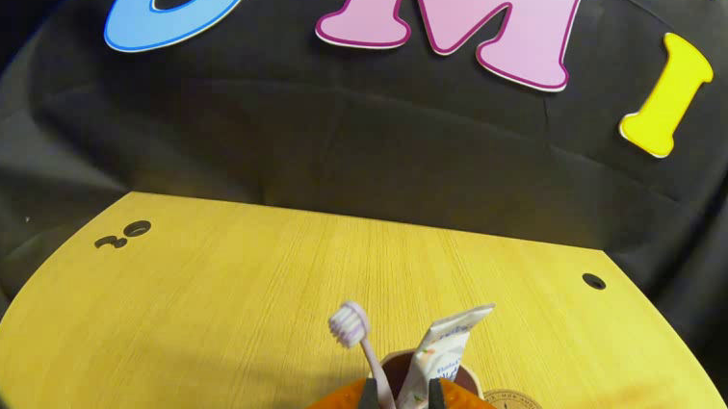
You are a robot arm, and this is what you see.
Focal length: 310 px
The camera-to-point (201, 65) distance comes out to 375 mm.
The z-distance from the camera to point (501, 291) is 397 mm.
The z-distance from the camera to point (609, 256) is 545 mm.
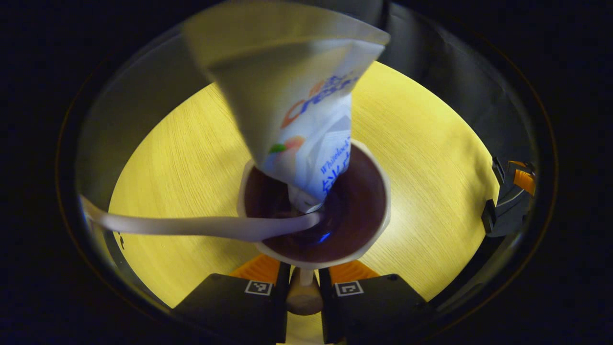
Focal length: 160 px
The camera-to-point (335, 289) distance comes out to 60 mm.
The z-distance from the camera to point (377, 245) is 148 mm.
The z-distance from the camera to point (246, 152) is 188 mm.
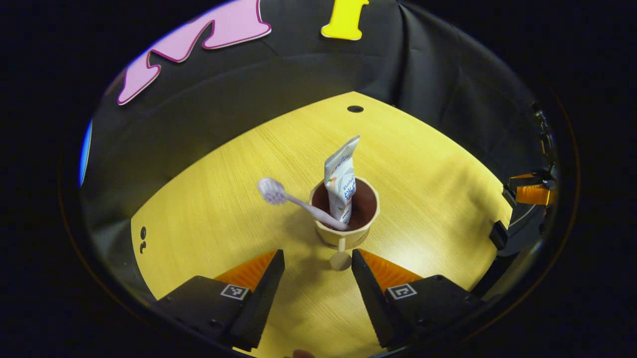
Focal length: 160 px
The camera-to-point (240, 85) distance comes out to 284 mm.
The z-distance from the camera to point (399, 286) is 66 mm.
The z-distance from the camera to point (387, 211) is 253 mm.
